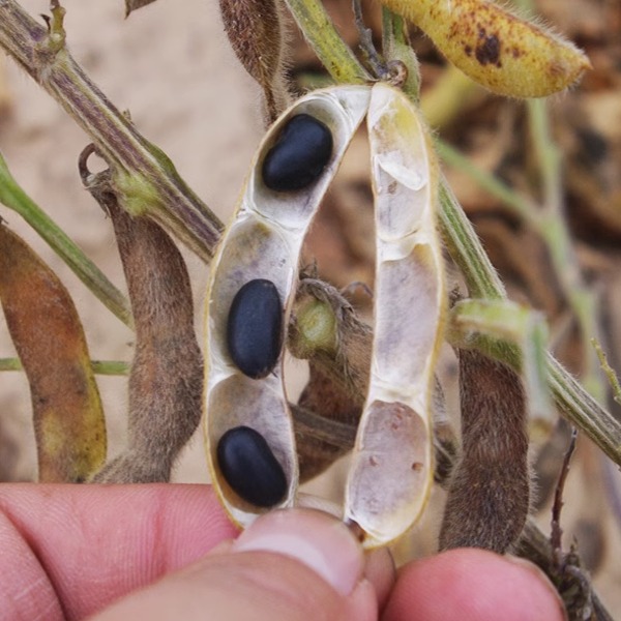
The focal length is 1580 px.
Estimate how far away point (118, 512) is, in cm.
19.3
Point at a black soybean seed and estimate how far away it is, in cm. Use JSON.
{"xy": [256, 328], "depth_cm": 16.7}
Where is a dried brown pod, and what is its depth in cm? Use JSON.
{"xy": [153, 347], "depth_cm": 18.4}
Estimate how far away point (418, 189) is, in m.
0.159
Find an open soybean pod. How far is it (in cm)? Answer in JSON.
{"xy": [401, 325], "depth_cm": 16.0}
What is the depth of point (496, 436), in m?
0.175
